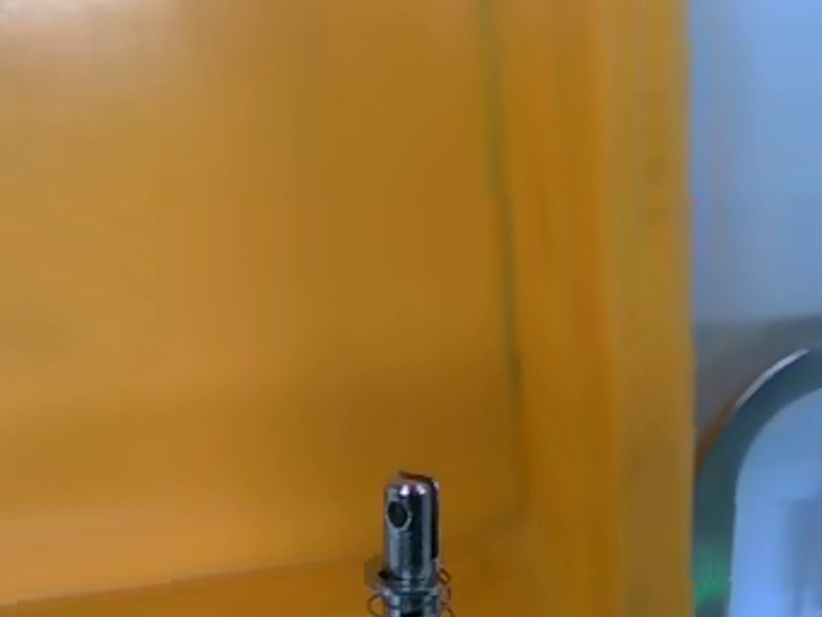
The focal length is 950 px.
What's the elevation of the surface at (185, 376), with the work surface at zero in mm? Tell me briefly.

Its height is 0 mm.

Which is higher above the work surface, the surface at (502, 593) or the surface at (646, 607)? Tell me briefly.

It's the surface at (646, 607).

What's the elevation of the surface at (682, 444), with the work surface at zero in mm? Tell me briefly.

It's 66 mm up.

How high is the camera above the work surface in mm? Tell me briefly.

The camera is at 225 mm.

